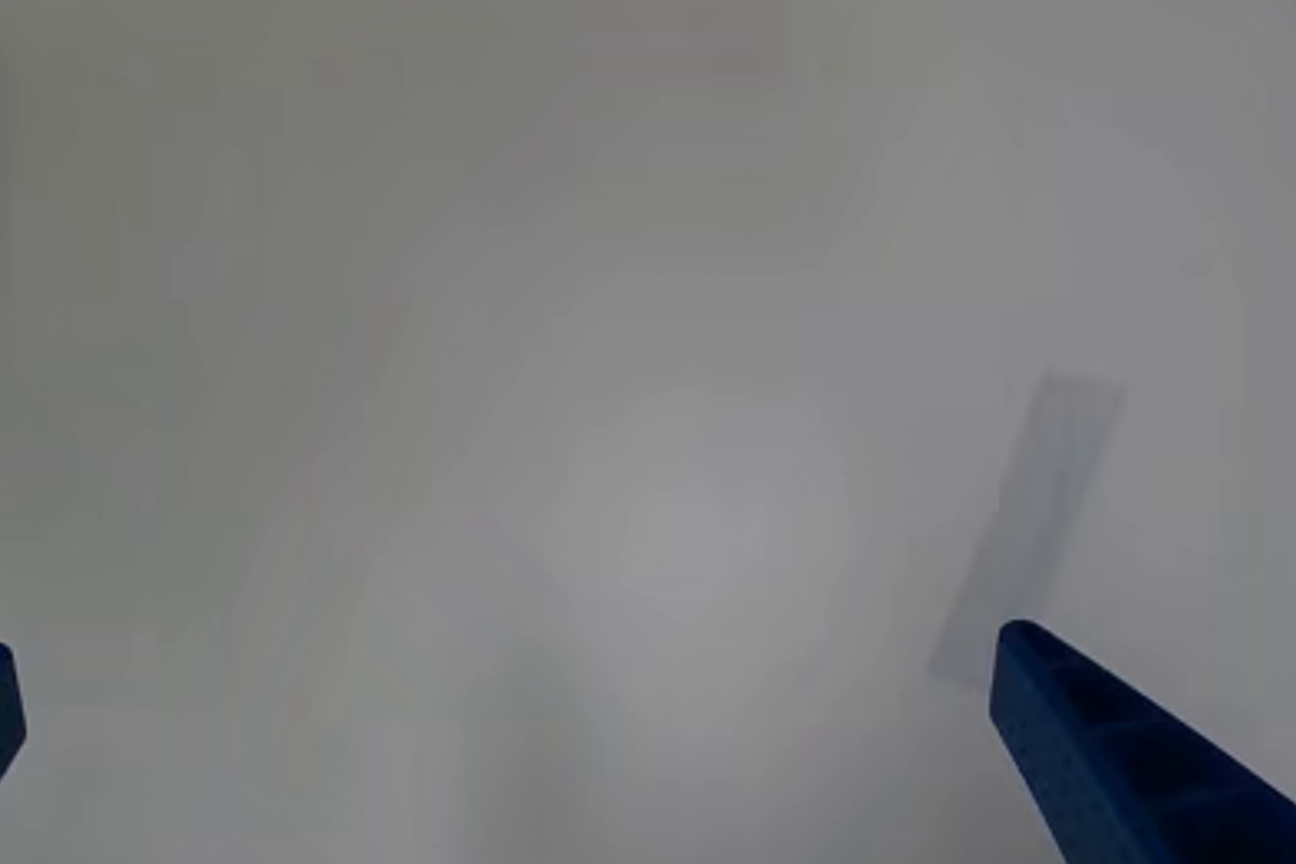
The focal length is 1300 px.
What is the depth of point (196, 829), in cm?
33.8
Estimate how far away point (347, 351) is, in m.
0.369
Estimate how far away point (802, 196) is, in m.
0.354
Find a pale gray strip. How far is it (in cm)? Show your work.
Position in the image: (1030, 529)
Opposite edges: (966, 687), (1087, 377)
Span in pixels = √((1087 - 966)² + (687 - 377)²) = 333 px
Real span ≈ 8.3 cm
Distance from the camera = focal length × real span / span in pixels = 1300 × 8.3 / 333 = 32.4 cm
